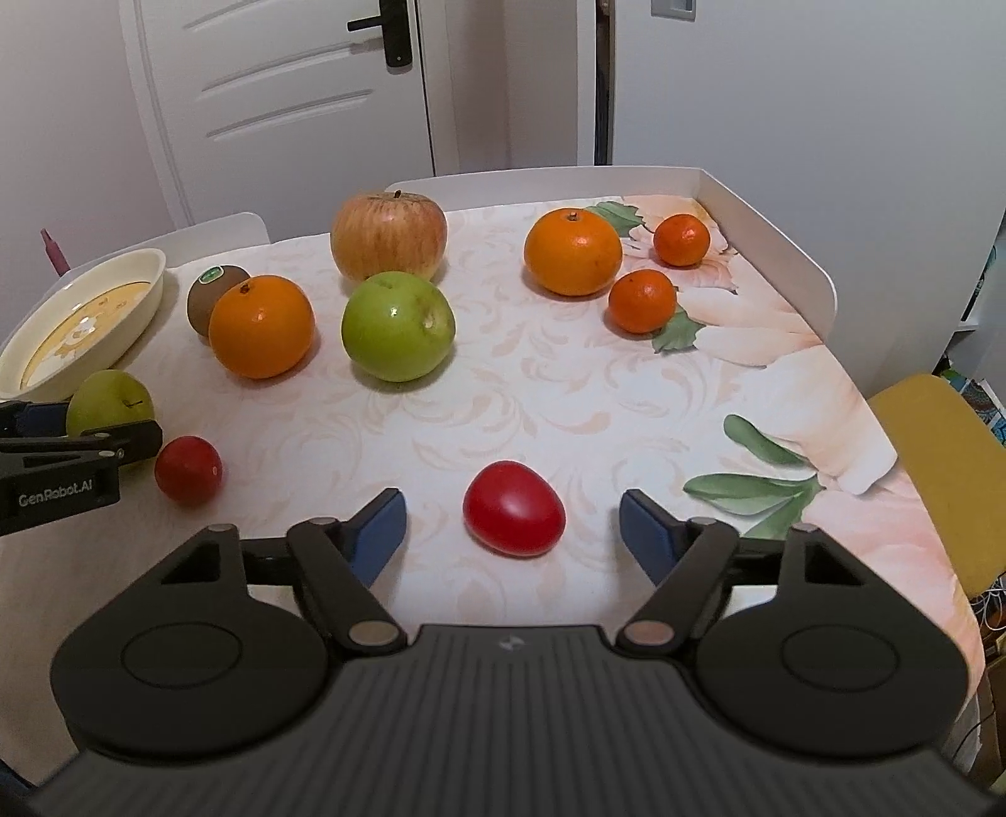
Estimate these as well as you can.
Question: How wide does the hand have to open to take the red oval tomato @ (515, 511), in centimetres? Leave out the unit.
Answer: 3.6

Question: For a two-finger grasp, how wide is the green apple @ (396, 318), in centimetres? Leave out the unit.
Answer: 5.2

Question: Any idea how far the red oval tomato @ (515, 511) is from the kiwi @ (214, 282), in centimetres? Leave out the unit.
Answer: 24.1

